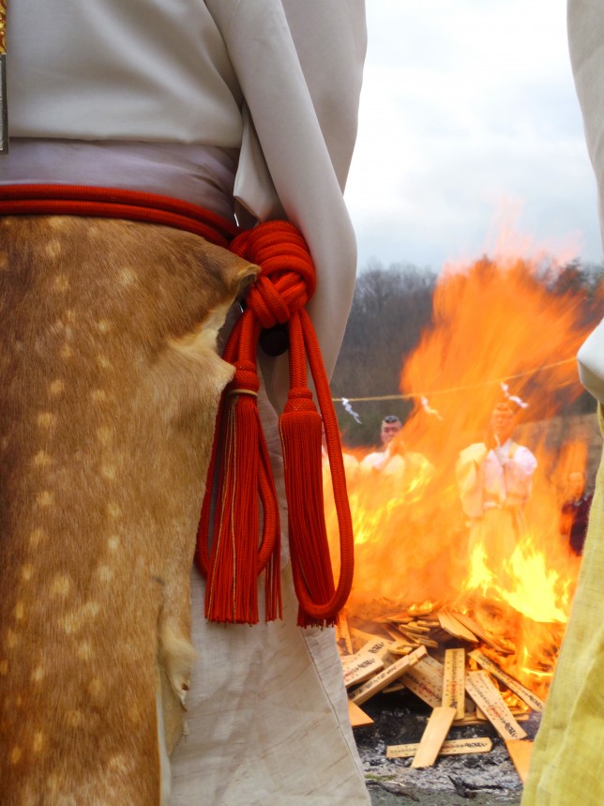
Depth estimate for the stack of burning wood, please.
~3.82 meters
